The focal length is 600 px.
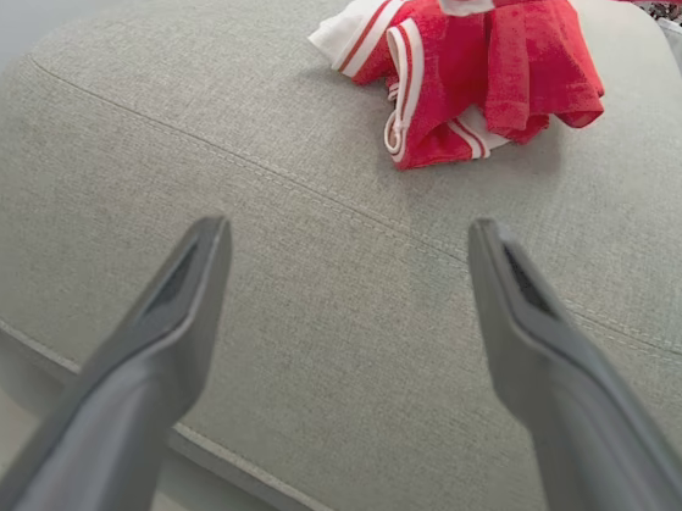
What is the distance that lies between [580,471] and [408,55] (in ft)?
0.926

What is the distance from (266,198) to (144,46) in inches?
5.87

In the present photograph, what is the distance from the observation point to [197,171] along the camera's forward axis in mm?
350

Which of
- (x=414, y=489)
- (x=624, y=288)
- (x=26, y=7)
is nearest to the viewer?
(x=624, y=288)

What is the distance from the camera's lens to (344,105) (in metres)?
0.377

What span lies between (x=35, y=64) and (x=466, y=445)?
1.199ft

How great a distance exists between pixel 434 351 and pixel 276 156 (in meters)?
0.143

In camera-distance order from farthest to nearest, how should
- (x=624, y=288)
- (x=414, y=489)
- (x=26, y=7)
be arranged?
(x=26, y=7) → (x=414, y=489) → (x=624, y=288)

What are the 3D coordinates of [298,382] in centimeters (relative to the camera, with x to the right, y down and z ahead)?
(-2.5, 7.5, 36.5)

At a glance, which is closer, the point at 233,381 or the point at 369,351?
the point at 369,351

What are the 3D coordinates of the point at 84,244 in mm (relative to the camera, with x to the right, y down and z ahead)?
(-164, -7, 383)

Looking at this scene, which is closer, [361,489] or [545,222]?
[545,222]

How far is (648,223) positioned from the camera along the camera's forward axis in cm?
36.3

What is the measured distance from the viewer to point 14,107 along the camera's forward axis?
0.385 metres

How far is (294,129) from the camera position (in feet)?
1.173

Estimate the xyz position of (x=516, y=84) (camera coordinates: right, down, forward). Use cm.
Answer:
(9.9, -9.6, 32.8)

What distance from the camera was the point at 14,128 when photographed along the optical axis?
385 millimetres

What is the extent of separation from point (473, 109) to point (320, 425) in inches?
8.44

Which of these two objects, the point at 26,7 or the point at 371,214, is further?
the point at 26,7

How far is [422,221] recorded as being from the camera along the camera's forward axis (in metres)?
0.334

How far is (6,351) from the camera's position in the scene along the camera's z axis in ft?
1.904

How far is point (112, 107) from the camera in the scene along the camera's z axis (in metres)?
0.364

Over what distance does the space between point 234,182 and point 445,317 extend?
14.2 centimetres
